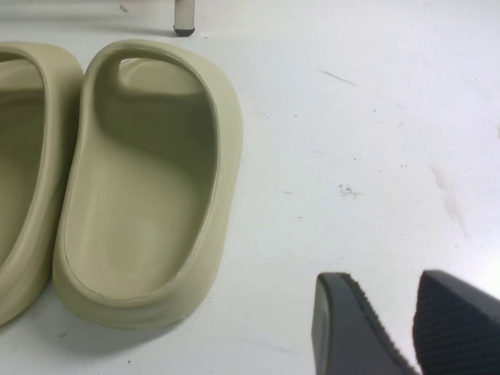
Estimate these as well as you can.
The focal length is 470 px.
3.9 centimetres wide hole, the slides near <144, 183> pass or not no
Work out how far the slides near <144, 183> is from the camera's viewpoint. Its depth is about 11.8 inches.
